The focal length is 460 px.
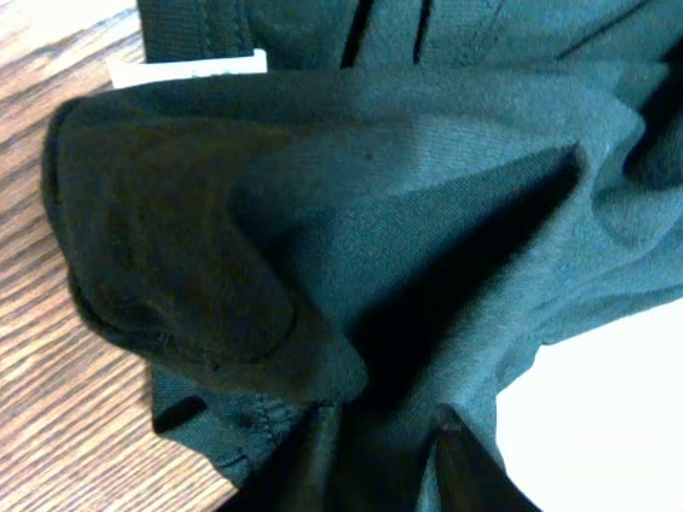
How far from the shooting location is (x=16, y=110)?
10.8 centimetres

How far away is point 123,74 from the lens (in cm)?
10.9

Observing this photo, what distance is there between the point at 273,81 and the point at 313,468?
76 millimetres

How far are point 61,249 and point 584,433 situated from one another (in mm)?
212

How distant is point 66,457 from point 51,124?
9.6cm

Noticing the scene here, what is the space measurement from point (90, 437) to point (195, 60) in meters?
0.111

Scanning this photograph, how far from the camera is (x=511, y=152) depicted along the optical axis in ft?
0.329

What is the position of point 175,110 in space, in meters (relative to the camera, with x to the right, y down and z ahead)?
(-0.035, -0.031, 0.101)

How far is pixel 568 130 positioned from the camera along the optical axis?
0.343 ft

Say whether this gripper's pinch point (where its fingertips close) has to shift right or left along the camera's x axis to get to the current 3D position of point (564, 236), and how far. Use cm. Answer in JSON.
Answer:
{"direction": "right", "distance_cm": 4.6}

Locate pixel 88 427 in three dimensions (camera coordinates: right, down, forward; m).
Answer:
(-0.072, 0.050, 0.140)

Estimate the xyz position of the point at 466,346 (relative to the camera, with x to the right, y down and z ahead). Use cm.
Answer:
(3.0, 2.2, 10.9)

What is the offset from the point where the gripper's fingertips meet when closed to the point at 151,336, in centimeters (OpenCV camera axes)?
(-4.6, -1.8, 0.0)

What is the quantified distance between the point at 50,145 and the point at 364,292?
7.9 cm

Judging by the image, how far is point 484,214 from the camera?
0.110 metres

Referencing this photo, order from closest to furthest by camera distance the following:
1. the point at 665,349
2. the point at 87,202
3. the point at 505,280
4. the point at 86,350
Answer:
the point at 87,202, the point at 505,280, the point at 86,350, the point at 665,349

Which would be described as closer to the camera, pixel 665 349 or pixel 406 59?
pixel 406 59

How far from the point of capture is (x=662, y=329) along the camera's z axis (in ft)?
0.612

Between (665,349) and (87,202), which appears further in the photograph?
(665,349)

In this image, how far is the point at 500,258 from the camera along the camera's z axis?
111 millimetres

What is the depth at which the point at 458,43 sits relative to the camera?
0.117 m

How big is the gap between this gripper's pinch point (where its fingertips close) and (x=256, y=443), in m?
0.062

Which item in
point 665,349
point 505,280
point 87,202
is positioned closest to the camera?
point 87,202

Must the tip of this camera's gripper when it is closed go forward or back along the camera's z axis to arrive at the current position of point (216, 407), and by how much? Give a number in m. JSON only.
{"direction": "forward", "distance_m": 0.041}

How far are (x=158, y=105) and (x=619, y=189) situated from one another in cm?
11.5

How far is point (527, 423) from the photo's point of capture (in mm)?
187
